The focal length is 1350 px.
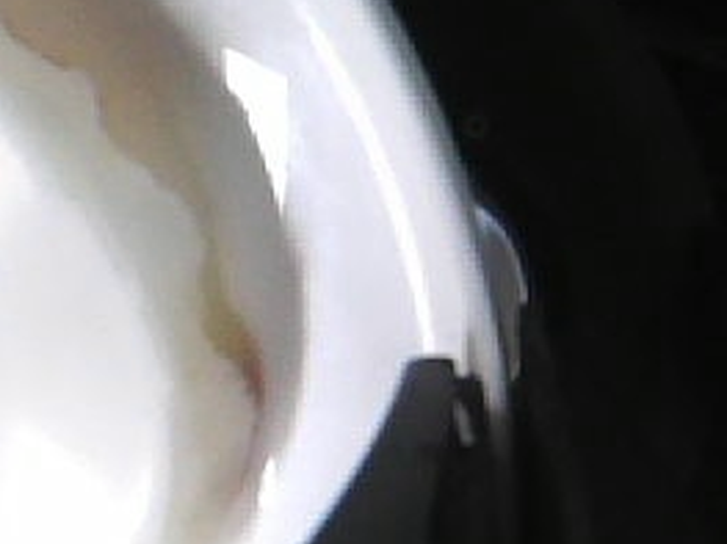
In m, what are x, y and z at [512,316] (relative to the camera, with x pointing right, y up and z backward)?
(0.012, -0.004, -0.112)

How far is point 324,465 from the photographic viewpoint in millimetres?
141

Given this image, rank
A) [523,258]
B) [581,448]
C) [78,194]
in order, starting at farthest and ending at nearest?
[523,258], [78,194], [581,448]

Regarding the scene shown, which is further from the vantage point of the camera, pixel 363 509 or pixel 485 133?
pixel 485 133

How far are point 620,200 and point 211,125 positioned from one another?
6.0cm

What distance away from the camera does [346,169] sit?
13.1 centimetres

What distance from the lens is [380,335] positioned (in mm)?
133

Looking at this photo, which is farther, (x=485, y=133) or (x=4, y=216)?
(x=485, y=133)

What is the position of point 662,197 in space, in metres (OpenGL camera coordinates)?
(0.038, 0.009, -0.172)

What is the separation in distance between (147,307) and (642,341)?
71mm

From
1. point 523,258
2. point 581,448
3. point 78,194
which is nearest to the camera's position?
point 581,448

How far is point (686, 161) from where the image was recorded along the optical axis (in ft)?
0.559

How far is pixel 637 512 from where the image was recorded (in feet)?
0.252

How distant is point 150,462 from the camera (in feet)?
0.438

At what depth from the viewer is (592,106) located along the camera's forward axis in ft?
0.569

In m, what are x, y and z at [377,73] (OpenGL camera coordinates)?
(0.001, 0.018, -0.125)

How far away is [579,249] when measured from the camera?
0.175m

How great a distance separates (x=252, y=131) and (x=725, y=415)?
7.3 cm

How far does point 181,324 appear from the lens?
132 mm

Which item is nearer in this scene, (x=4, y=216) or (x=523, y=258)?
(x=4, y=216)
